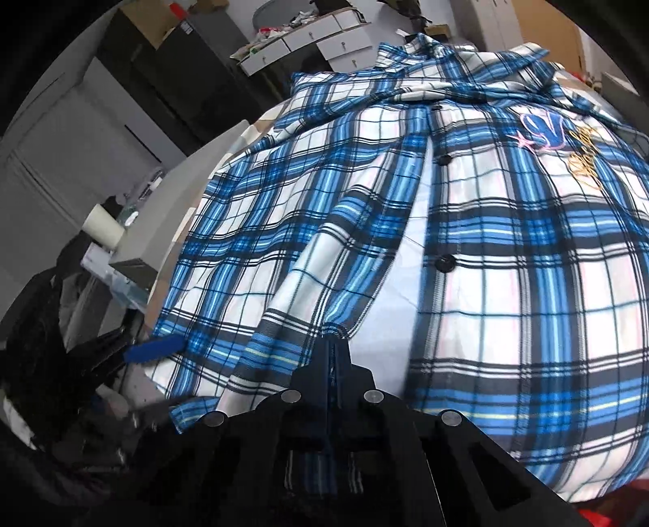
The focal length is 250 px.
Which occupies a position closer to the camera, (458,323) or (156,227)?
(458,323)

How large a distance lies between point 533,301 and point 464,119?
0.170 meters

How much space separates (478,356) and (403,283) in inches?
2.35

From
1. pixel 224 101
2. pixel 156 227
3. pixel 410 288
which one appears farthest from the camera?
pixel 224 101

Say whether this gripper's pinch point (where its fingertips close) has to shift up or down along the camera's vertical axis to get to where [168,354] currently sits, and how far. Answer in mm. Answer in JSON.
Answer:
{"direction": "down", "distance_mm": 29}

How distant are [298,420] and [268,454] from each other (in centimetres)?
1.9

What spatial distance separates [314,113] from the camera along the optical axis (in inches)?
11.17

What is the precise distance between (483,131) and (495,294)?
14.2 cm

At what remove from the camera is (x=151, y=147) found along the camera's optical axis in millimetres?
1816

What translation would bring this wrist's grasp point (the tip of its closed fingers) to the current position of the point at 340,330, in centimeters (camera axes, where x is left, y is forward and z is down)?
(-0.4, 1.2, -0.8)

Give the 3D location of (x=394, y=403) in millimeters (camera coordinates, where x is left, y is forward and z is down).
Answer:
(-21, 75, 41)

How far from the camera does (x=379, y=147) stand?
0.681 ft

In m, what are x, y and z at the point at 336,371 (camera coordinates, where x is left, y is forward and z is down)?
(-0.002, 0.097, 0.036)

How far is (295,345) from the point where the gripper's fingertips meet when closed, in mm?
26

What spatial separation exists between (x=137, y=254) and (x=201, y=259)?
181mm

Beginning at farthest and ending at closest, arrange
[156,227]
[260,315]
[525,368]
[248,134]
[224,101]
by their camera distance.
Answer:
[224,101], [248,134], [156,227], [260,315], [525,368]

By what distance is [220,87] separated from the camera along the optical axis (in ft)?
4.472

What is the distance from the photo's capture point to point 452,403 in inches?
3.88

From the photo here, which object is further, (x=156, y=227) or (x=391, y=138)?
(x=156, y=227)

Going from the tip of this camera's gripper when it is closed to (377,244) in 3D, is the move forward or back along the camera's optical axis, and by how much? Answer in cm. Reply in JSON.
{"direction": "forward", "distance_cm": 2.8}

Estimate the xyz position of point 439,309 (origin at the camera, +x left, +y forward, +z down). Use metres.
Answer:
(-0.057, 0.124, 0.015)

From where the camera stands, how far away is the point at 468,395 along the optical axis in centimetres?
9.7

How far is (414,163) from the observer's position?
0.175 m

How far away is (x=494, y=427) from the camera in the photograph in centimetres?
8.3

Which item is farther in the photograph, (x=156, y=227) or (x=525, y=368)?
(x=156, y=227)

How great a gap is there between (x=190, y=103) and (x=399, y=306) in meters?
2.393

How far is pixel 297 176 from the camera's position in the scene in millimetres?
236
